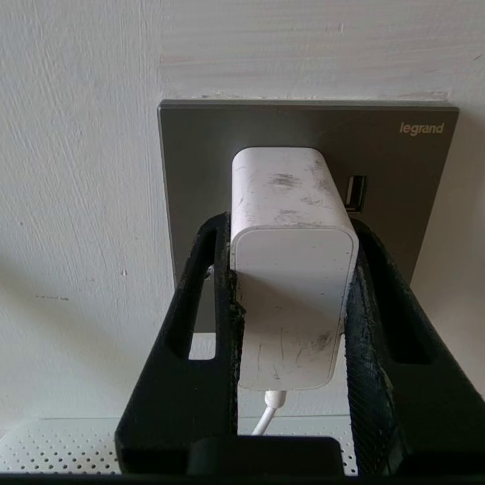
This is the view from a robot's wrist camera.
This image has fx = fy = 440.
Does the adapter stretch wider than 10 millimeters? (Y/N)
Y
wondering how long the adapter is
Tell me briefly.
Approximately 70 millimeters.
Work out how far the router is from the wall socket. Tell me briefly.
I'd say 191 millimeters.
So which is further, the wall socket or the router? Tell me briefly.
The router, I'd say.
